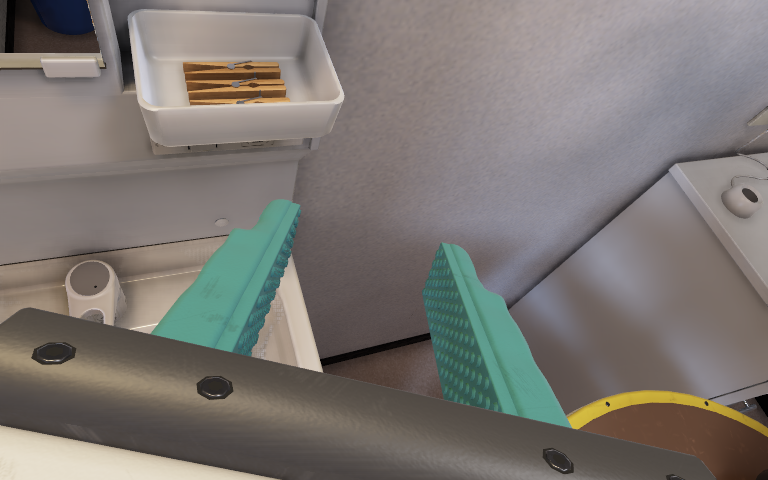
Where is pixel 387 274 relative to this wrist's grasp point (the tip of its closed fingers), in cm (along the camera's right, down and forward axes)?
(1.5, 6.6, 80.1)

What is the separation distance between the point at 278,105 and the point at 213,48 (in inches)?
4.01

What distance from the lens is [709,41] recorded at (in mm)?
645

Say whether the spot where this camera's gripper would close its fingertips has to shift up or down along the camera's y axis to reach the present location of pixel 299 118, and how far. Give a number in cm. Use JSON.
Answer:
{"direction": "up", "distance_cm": 9.1}

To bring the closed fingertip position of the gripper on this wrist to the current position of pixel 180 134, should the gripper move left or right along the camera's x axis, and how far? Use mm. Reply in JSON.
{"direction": "left", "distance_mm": 129}

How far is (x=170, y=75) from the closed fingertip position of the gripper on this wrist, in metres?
0.272

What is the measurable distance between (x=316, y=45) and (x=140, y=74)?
134mm

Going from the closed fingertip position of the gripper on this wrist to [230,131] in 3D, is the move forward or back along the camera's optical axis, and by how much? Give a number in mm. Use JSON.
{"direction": "forward", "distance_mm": 151}

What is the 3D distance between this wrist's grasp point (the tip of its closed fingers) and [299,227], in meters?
0.549

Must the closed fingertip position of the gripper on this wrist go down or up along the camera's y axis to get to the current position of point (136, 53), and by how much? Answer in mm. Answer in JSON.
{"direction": "up", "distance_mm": 128}

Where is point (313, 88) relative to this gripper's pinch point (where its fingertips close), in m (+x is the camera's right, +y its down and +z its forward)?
(-0.050, -0.128, 0.209)

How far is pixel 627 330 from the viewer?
1116 millimetres

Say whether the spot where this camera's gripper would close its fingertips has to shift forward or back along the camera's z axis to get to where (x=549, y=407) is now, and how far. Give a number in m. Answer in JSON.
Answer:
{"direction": "back", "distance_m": 0.083}

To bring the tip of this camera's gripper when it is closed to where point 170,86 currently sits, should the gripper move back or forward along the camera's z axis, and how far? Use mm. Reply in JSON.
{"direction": "forward", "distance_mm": 176}

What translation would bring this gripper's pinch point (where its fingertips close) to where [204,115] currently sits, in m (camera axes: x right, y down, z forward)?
(-0.109, -0.086, 0.130)

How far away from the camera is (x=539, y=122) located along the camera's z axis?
2.240 feet

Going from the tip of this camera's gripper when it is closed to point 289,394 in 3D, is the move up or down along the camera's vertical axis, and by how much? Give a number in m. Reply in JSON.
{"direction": "down", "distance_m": 0.017}

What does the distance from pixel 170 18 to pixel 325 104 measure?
13.2 cm

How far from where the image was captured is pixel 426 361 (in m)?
1.508

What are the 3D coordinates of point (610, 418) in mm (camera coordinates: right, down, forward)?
(262, 207, 559)
